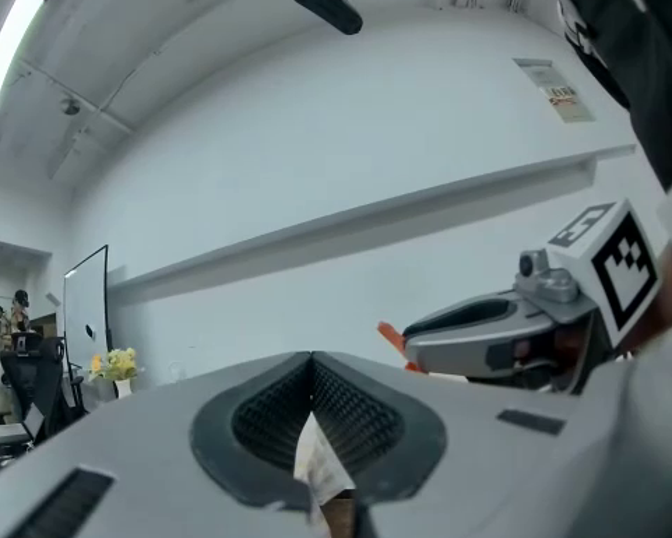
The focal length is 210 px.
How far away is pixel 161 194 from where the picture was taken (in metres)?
1.059

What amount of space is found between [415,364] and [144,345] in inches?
73.33

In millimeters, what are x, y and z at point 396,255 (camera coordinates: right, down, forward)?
(273, -61, 948)

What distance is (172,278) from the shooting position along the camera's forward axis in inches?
45.42

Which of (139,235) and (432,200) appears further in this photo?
(139,235)

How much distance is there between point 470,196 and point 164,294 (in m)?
1.901

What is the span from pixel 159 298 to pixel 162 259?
0.369 m

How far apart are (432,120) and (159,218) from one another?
1652 millimetres

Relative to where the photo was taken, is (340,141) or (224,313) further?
(224,313)

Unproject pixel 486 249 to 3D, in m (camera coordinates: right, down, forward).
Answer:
(0.697, -0.076, 0.883)

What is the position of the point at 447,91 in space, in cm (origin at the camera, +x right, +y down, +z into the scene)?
(62.1, -90.1, 83.2)

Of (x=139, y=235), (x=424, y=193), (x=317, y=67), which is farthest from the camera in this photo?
(x=139, y=235)

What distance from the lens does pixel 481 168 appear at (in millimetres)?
787

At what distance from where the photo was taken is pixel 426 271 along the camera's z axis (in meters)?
0.922

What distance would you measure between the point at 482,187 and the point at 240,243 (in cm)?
121.8

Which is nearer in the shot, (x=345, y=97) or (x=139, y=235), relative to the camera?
(x=345, y=97)

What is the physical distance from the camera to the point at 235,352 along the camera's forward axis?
1.044 meters

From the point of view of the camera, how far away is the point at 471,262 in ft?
2.927

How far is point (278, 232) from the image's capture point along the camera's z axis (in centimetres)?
91.9

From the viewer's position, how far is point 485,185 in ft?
2.928

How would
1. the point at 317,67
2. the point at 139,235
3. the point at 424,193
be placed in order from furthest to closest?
the point at 139,235
the point at 317,67
the point at 424,193

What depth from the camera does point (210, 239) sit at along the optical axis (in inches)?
37.36

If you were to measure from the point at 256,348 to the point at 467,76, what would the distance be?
74.93 inches
